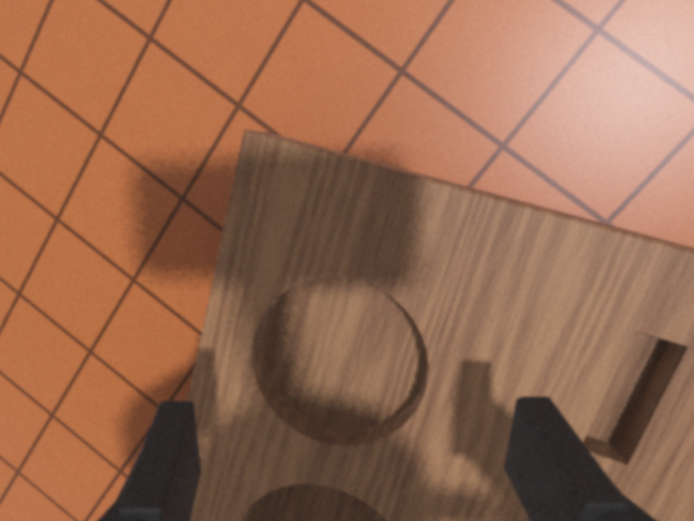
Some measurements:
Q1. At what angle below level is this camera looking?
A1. 76 deg

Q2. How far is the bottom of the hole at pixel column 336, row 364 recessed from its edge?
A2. 1.0 cm

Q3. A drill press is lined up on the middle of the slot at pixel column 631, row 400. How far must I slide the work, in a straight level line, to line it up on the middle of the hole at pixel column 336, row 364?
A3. 6.9 cm

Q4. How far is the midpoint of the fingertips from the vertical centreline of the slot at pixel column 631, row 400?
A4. 5.9 cm

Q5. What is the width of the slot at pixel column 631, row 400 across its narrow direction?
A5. 1.1 cm

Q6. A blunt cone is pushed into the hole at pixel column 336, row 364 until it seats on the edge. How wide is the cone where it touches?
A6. 4.6 cm

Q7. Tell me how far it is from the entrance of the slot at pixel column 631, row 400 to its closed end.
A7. 0.9 cm

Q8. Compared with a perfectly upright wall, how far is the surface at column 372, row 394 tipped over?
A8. 90 deg

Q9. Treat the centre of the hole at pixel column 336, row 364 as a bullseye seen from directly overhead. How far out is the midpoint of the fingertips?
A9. 1.0 cm

